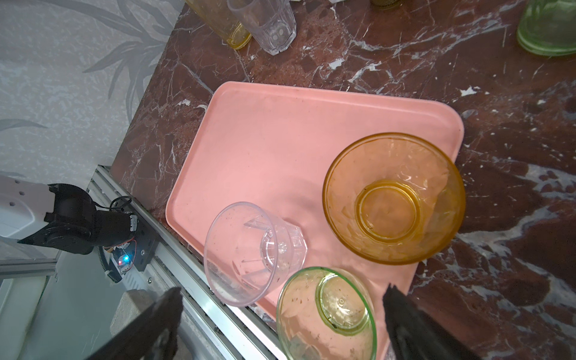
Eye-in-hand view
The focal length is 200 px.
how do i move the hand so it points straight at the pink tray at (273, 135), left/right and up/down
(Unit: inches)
left: 0.3 in, up: 0.2 in
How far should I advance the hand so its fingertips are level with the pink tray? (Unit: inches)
9.7 in
